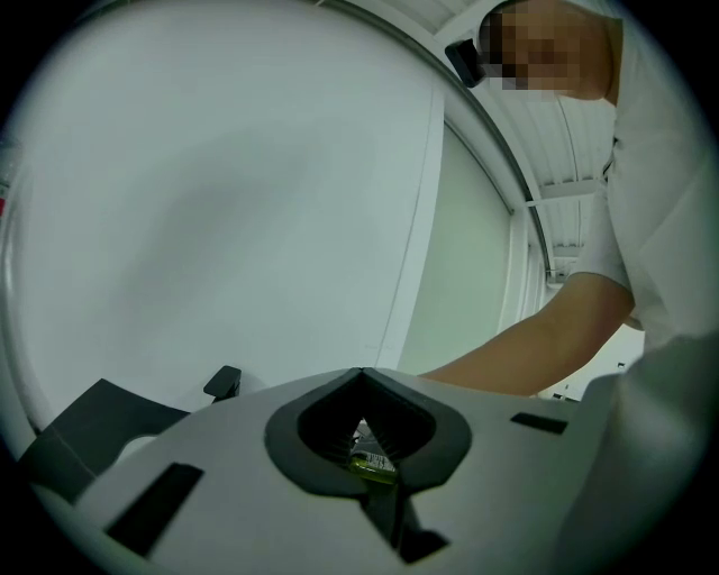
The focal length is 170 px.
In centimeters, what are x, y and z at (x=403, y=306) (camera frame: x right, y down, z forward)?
(13.9, 6.1, 53.1)

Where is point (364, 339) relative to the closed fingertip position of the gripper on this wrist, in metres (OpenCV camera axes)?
(0.004, 0.098, 0.363)

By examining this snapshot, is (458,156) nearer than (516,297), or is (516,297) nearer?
(458,156)

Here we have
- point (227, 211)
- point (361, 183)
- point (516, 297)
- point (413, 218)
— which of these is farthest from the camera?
point (516, 297)

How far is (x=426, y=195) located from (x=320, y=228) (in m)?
0.418

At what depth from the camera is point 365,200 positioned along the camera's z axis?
1.463 ft

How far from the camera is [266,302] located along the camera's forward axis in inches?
13.81

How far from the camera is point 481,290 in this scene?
1163mm

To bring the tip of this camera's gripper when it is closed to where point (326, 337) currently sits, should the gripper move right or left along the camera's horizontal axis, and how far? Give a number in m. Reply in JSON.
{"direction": "left", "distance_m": 0.095}

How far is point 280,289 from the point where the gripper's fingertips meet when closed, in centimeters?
32.0

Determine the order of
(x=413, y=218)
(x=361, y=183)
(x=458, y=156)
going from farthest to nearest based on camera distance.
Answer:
(x=458, y=156) > (x=413, y=218) > (x=361, y=183)

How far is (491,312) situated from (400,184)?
1.458 meters

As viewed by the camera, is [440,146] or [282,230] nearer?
[282,230]

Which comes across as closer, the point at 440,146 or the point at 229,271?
the point at 229,271

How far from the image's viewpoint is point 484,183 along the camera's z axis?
120.4cm

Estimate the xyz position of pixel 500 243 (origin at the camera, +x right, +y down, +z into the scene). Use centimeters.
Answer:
(139.2, -43.7, 137.8)

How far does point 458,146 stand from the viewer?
0.995 meters

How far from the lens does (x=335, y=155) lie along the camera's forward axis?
39.6 cm

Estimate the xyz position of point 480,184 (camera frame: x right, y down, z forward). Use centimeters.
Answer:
(102.8, -88.0, 114.6)

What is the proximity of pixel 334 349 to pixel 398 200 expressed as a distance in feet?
1.596

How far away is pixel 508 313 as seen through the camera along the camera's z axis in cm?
144.2

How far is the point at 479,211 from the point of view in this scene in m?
1.116

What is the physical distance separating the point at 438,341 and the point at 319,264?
0.835m

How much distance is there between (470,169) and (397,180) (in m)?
1.131

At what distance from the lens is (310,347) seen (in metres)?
0.403

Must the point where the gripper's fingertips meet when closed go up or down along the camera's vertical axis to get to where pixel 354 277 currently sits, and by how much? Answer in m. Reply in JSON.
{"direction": "up", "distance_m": 0.077}

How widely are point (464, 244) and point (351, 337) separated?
3.241 feet
